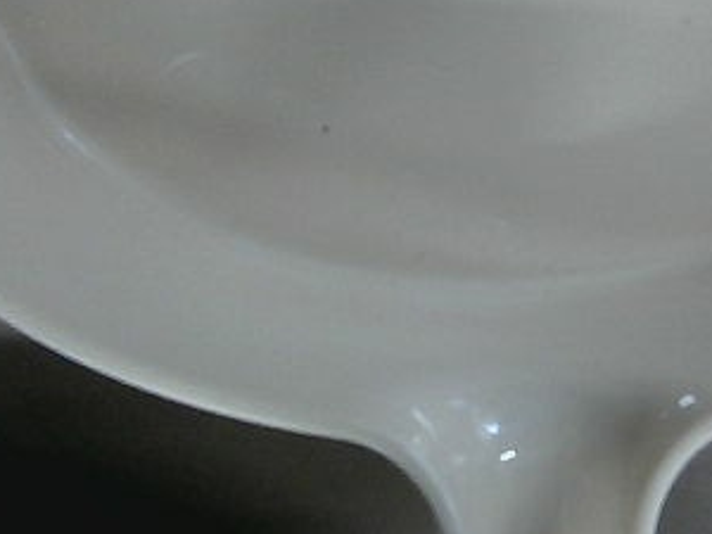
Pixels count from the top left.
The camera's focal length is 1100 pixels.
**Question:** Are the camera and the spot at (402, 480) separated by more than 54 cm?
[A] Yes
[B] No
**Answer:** B

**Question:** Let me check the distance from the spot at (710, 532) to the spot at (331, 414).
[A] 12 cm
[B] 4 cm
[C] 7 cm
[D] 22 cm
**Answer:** A

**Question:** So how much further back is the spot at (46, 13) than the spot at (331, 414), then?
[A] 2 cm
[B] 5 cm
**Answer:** B

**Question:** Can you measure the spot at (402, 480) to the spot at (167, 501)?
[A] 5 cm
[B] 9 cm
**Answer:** A

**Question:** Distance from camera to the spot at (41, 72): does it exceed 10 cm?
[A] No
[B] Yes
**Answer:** B

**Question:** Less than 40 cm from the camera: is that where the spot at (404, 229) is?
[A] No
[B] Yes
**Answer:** B

